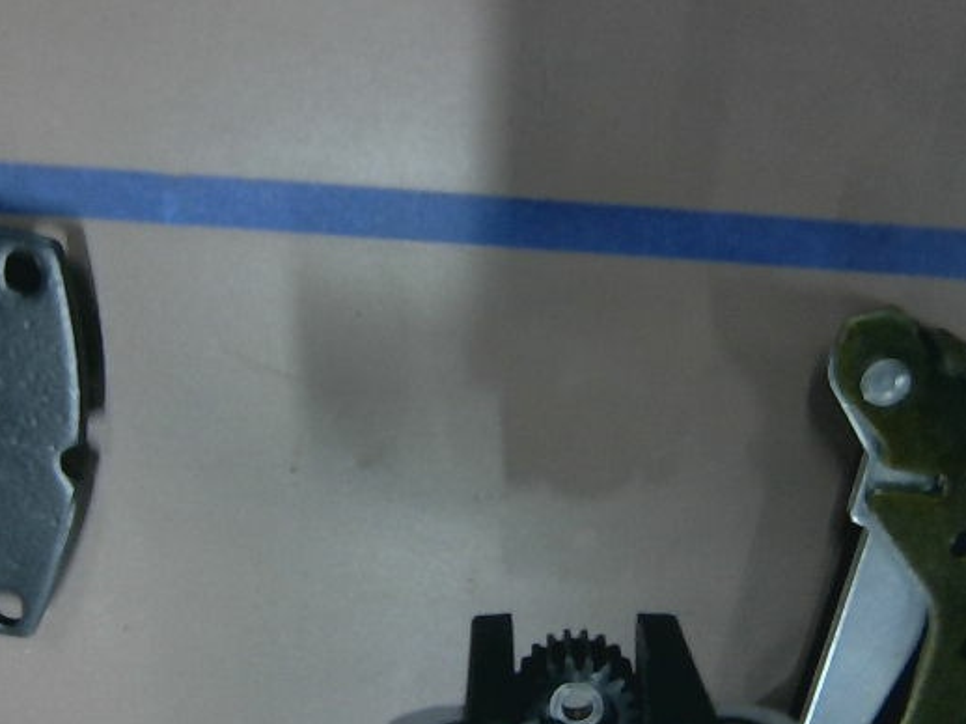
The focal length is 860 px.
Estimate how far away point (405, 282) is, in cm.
17.3
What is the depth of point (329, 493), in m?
0.19
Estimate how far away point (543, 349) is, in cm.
17.7
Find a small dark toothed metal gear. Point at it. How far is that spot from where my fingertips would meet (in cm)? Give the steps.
Where the fingertips would meet: at (573, 668), depth ~ 16.0 cm
Small dark toothed metal gear: at (579, 680), depth ~ 14.3 cm
Forward = object depth - fingertip depth = 14.3 - 16.0 = -1.7 cm
Right of the fingertips ~ 0.0 cm
Down from the fingertips ~ -0.4 cm
Total distance = sqrt(forward**2 + right**2 + down**2) = sqrt((-1.7)**2 + 0.0**2 + (-0.4)**2) = 1.7 cm
